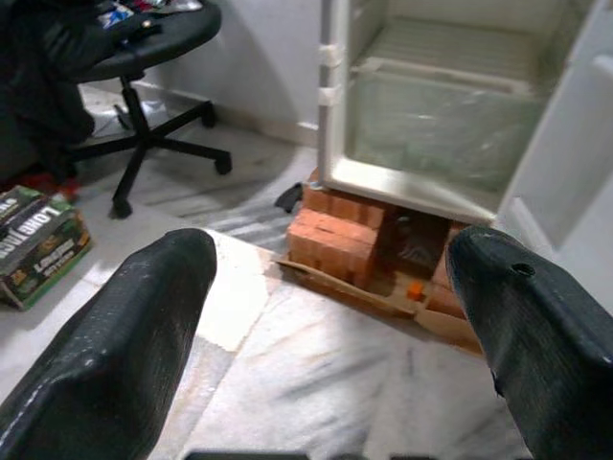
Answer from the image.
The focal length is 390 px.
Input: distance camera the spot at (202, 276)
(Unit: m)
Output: 0.092 m or so.
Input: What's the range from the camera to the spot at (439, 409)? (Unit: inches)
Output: 30.7 in.
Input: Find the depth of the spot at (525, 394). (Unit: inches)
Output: Estimated at 2.8 in.
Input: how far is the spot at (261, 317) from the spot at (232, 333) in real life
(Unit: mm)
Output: approx 77 mm
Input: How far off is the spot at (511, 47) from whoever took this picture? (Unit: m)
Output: I'd estimate 0.788 m.
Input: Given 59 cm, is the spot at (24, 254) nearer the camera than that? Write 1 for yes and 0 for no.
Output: 0
